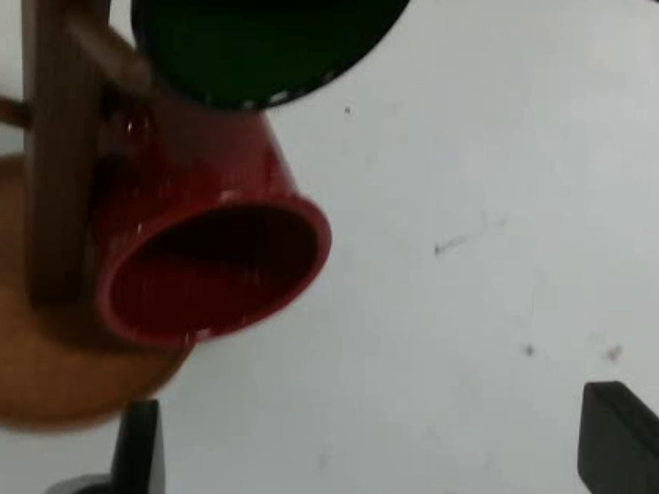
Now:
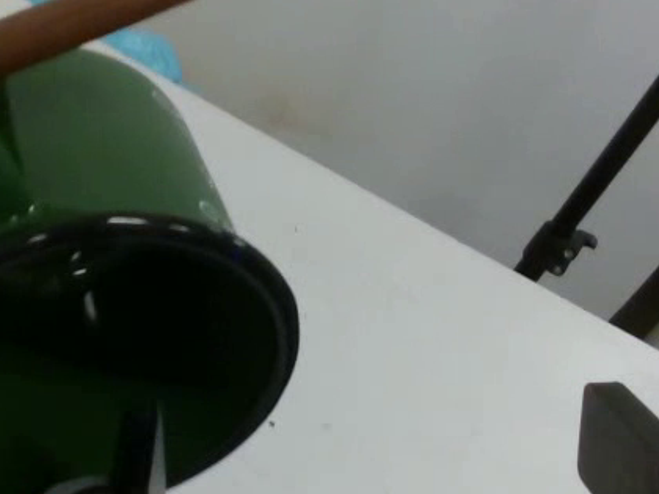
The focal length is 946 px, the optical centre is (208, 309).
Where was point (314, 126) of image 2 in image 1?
out of view
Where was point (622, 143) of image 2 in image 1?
out of view
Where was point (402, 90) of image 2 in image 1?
out of view
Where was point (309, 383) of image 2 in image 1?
[376, 78]
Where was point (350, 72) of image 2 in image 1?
out of view
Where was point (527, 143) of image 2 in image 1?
out of view
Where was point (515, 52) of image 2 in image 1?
out of view
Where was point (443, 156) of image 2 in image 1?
out of view
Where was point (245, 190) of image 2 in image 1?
out of view
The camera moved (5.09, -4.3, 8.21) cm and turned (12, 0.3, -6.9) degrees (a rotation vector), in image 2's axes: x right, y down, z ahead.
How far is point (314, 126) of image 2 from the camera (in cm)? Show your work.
Match in image 1: out of view, so can't triangulate
Depth by eye ~ 109.6 cm
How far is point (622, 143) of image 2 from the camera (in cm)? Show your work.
Match in image 1: out of view, so can't triangulate
Depth by eye ~ 68.3 cm
